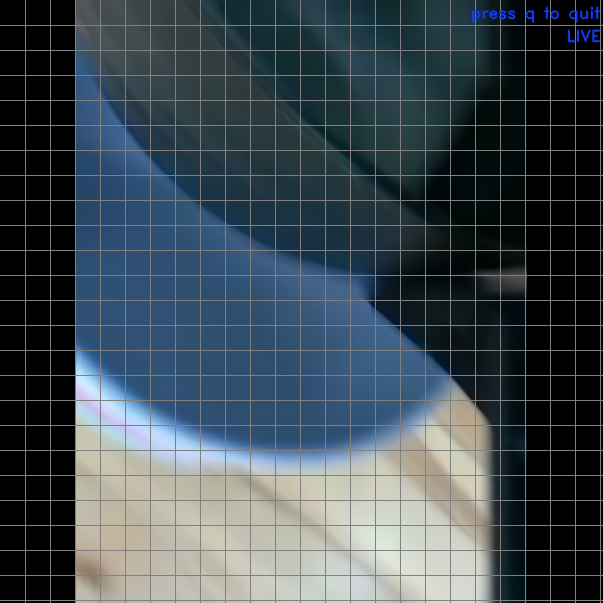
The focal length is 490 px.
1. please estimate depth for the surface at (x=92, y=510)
20.5 cm.
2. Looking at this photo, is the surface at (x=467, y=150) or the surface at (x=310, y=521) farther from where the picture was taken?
The surface at (x=310, y=521).
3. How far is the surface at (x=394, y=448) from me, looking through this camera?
28.8 cm.
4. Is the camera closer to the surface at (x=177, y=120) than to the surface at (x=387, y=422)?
Yes.
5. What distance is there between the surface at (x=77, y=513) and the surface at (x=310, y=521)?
11.4 cm.
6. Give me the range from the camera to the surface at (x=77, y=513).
20.2 cm.
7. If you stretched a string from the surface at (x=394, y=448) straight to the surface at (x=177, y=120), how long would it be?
25.2 cm.
